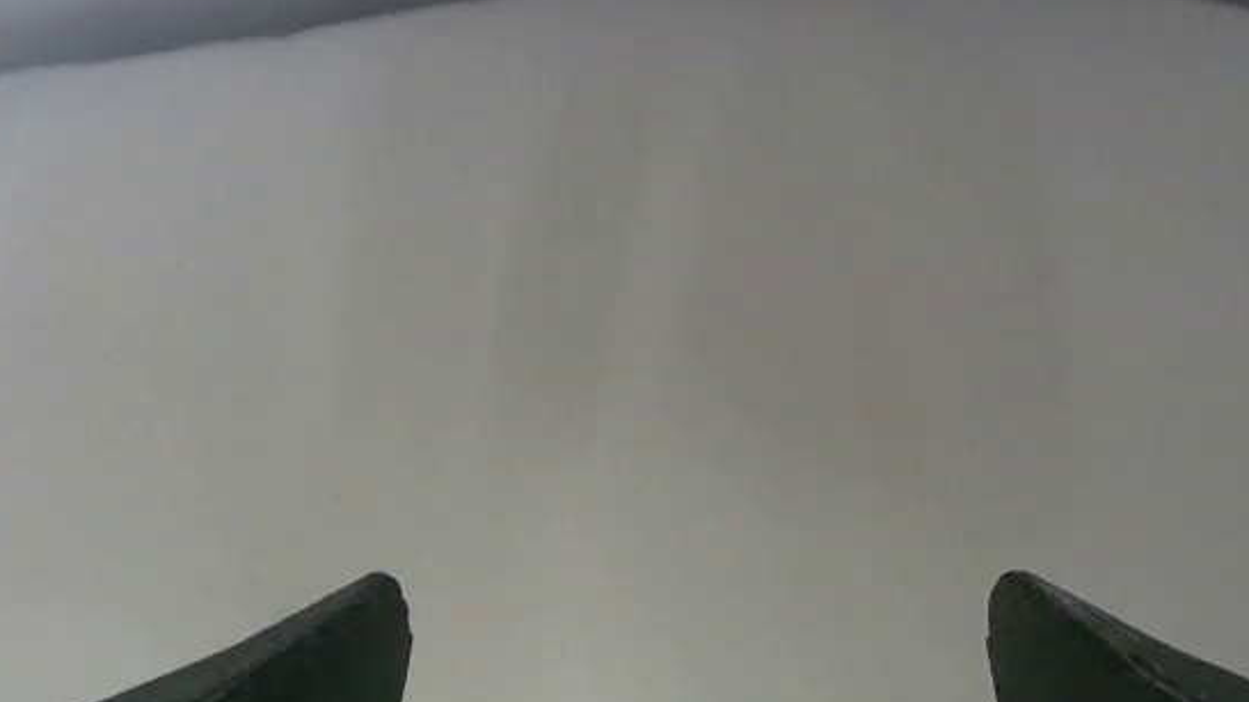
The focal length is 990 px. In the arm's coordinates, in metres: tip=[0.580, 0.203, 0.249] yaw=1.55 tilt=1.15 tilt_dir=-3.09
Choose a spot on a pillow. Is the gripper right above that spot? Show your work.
Pillow: pixel (685, 314)
Spot straight below the gripper: (794, 680)
Gap right in the image ≈ -0.041 m
Gap up in the image ≈ 0.150 m
Image right, in the arm's axes = (cos(yaw), sin(yaw)) = (cos(1.55), sin(1.55)) = (0.021, 1.000)
Image up, in the arm's axes = (-sin(yaw), cos(yaw)) = (-1.000, 0.021)
Move = gap right * image right + gap up * image up = -0.041 * (0.021, 1.000) + 0.150 * (-1.000, 0.021) = (-0.151, -0.038) m
Target = tip + move = (0.580, 0.203) + (-0.151, -0.038) = (0.429, 0.165) m
Length of the move = sqrt((-0.151)^2 + (-0.038)^2) = 0.156 m
Lined up (within 0.02 m)? 0.156 >= 0.02, so no
